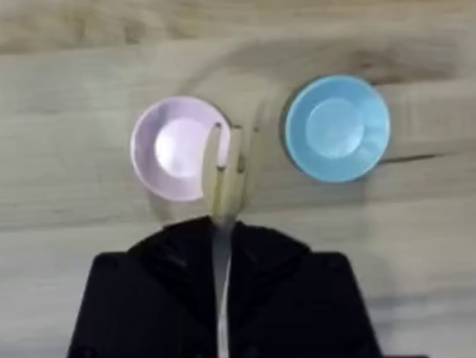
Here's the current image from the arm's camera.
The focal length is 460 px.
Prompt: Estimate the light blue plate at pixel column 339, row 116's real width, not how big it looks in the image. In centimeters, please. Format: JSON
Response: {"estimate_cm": 7.8}

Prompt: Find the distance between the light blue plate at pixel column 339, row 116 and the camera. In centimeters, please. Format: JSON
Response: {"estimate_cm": 34.6}

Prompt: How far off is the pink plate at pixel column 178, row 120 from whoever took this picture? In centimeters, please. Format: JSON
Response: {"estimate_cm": 34.7}

